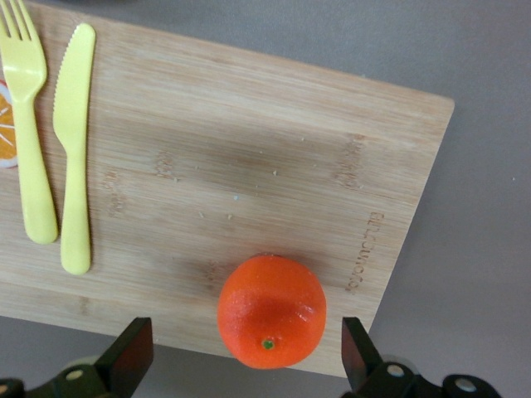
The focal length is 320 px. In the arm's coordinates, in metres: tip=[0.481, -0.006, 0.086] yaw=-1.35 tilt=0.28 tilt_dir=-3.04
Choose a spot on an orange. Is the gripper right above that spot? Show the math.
Orange: at (271, 304)
Spot straight below the gripper: (254, 275)
Error right in the picture ≈ 0.011 m
Error up in the picture ≈ -0.011 m
Picture right, in the arm's axes = (cos(yaw), sin(yaw)) = (cos(-1.35), sin(-1.35)) = (0.219, -0.976)
Picture up, in the arm's axes = (-sin(yaw), cos(yaw)) = (0.976, 0.219)
Move = error right × picture right + error up × picture up = 0.011 × (0.219, -0.976) + (-0.011) × (0.976, 0.219) = (-0.008, -0.013) m
New position = tip + move = (0.481, -0.006) + (-0.008, -0.013) = (0.473, -0.019) m
Distance to move = √((-0.008)² + (-0.013)²) = 0.015 m
Lined up (within 0.02 m)? 0.015 < 0.02, so yes
